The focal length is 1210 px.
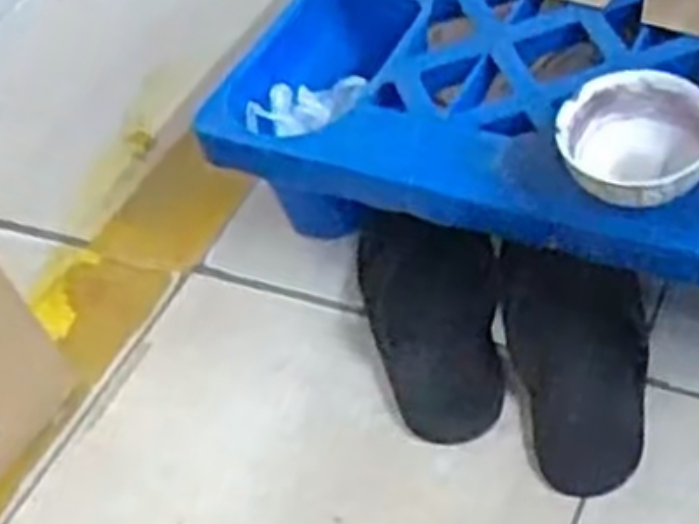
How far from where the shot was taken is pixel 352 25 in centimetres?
112.2

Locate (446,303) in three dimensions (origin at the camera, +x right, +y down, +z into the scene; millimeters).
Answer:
(83, 35, 1037)

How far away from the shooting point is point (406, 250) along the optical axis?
107.5 centimetres

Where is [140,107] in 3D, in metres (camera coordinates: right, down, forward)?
(-0.208, -0.162, 1.319)

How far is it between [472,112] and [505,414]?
0.239 metres

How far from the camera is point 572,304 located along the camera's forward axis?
99.6 centimetres

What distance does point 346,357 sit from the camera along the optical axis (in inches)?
40.55

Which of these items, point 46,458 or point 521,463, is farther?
point 46,458

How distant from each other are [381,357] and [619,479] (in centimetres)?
22.5

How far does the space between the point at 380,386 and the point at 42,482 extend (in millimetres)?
257

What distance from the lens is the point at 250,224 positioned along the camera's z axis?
1.131 m

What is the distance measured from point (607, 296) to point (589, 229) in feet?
0.411

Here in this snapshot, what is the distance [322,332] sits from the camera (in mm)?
1056

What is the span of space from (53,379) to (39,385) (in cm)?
1.8

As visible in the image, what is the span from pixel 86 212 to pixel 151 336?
197 millimetres

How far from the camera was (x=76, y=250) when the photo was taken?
1.168 metres

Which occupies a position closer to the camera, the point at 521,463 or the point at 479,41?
the point at 521,463

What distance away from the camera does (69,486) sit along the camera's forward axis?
3.318ft

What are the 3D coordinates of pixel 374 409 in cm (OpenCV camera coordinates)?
(2.3, 11.5, 98.9)

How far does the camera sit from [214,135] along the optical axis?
99.6cm
